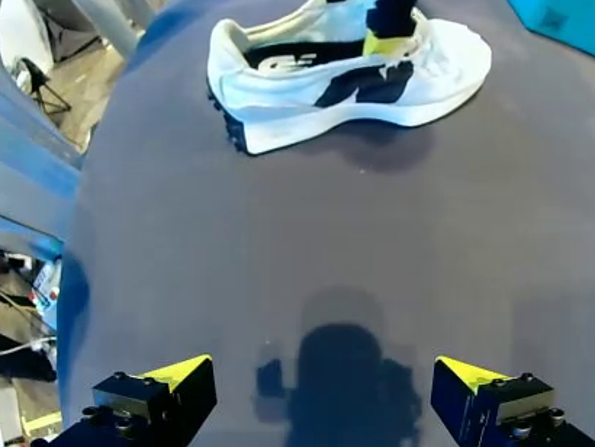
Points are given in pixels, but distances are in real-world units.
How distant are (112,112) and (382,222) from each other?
39.1 centimetres

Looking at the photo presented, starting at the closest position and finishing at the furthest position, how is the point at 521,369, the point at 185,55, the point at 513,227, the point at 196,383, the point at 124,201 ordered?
the point at 196,383
the point at 521,369
the point at 513,227
the point at 124,201
the point at 185,55

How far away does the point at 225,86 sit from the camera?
22.1cm

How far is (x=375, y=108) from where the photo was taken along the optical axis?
264 millimetres

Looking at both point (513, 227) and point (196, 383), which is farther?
point (513, 227)

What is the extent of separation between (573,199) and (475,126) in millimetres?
140

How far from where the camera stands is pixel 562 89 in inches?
10.67

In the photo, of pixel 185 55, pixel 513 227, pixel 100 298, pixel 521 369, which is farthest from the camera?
pixel 185 55

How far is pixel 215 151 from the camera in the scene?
0.997 feet

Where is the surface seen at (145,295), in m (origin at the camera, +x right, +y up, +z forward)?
(-0.151, -0.067, 0.268)

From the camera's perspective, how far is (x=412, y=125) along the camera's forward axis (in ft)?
0.91

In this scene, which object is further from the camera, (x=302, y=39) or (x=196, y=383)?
(x=302, y=39)

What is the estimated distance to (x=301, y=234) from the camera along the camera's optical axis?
0.861ft

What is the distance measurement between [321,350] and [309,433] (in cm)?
7.5

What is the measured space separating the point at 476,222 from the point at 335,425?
8.51 inches

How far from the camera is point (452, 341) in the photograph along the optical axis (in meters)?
0.21

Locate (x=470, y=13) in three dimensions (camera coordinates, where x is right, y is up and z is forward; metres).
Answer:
(0.252, 0.332, 0.330)

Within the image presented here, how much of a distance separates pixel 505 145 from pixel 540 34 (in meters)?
0.30

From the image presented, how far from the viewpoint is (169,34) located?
400 mm

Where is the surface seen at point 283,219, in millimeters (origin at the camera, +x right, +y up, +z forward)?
(-12, 3, 269)

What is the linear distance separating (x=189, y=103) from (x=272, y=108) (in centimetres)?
15.3

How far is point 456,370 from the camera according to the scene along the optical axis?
0.09 m

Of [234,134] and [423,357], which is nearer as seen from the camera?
[423,357]
